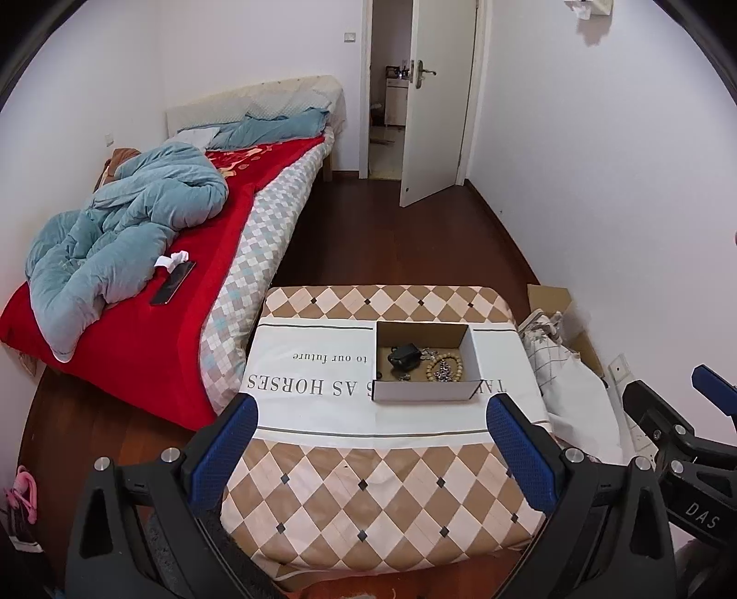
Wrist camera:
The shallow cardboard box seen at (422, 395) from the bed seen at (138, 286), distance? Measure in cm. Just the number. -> 73.5
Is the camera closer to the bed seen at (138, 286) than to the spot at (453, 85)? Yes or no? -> yes
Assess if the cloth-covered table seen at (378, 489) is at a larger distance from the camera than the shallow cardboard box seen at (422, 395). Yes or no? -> no
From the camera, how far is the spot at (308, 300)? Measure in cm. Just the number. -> 64.2
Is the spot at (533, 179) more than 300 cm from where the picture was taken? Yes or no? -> no
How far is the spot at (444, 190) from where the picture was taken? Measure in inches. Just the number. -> 87.5
